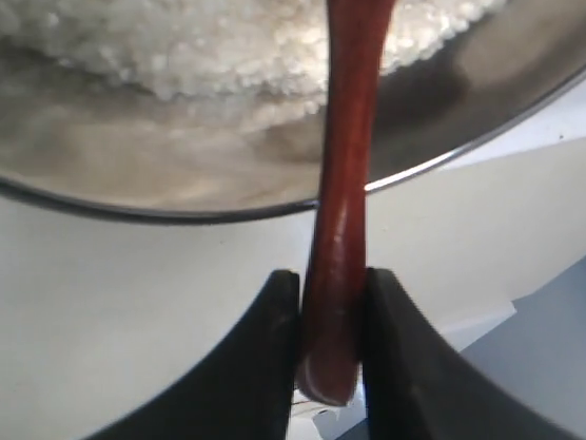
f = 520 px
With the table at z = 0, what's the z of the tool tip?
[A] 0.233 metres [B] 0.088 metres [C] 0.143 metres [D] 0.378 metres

[B]

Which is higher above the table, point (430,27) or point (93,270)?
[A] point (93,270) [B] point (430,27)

[B]

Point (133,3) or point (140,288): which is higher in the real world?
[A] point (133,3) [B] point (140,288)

[A]

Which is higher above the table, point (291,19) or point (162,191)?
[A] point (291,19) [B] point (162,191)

[B]

